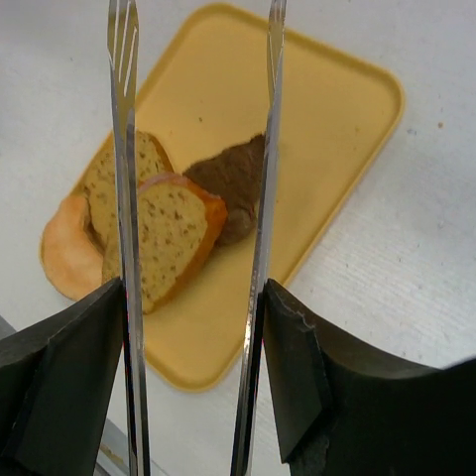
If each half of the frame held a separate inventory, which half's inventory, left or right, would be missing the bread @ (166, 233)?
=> right
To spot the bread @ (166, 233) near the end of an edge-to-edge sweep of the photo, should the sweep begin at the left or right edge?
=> right
